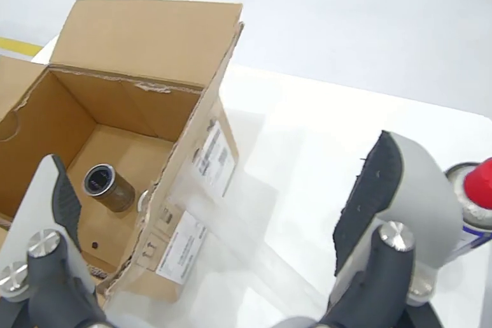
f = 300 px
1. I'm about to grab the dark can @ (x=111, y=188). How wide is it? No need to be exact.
The physical width of the dark can @ (x=111, y=188) comes out to 5 cm.
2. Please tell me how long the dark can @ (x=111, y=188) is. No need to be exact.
Measured along its longest side, the dark can @ (x=111, y=188) is about 8 cm.
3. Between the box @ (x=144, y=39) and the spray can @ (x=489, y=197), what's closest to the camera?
The nearer to the camera, of the box @ (x=144, y=39) and the spray can @ (x=489, y=197), is the spray can.
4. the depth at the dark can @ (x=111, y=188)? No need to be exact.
The range from the camera to the dark can @ (x=111, y=188) is 43 cm.
